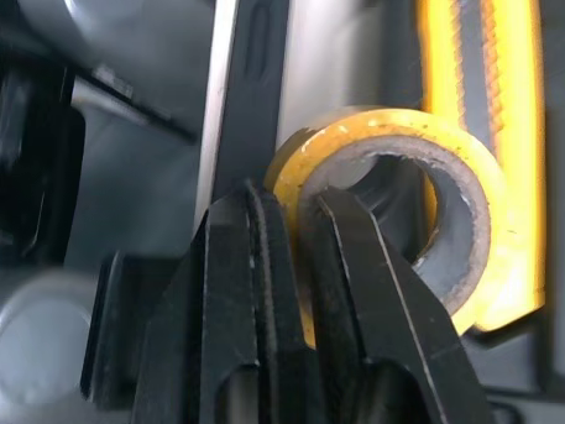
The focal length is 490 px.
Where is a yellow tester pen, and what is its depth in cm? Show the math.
Position in the image: (479, 19)
Edges: (425, 91), (542, 91)
Size in pixels = 542 − 425 = 117 px
Actual size ≈ 2.8 cm
Distance = focal length × actual size / size in pixels = 490 × 2.8 / 117 = 11.7 cm
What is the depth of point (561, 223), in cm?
10.9
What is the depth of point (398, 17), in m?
0.134
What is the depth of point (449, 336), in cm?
6.2
